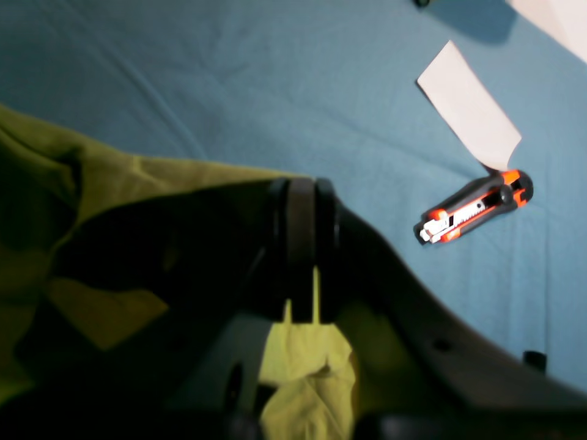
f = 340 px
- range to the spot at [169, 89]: 22 cm.
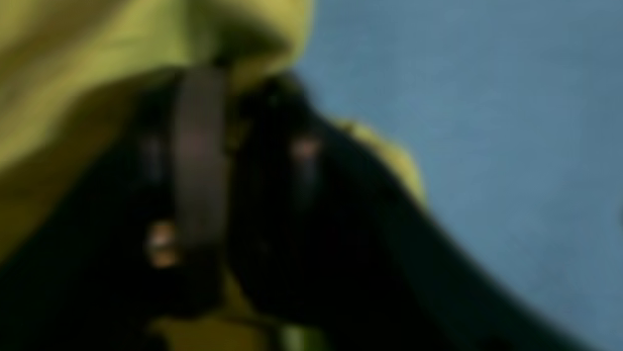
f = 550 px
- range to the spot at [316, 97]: 13 cm.
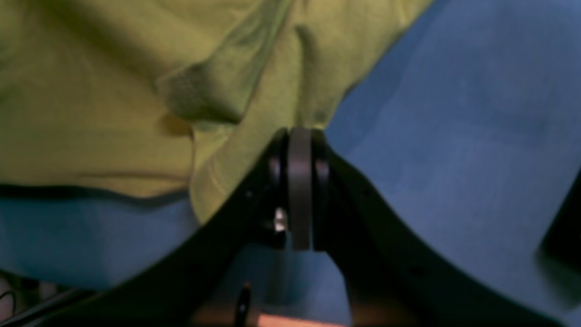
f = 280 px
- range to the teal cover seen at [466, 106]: 12 cm.
